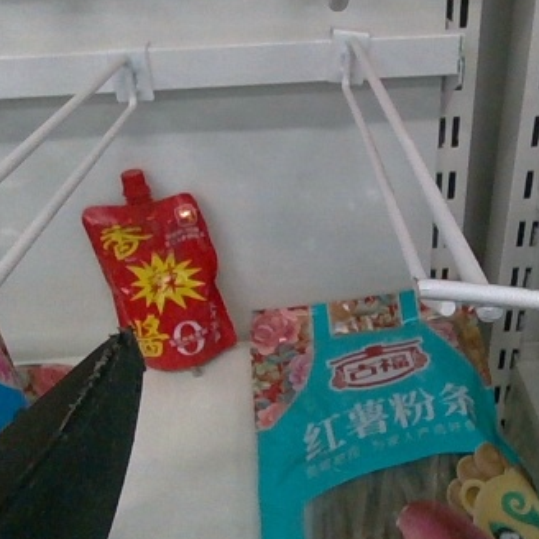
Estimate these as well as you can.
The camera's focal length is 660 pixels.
Distance between end-effector fingertips and the teal noodle bag, in centimeters? Use a full sentence.
From the fingertips, the distance to the teal noodle bag comes to 34.6 centimetres.
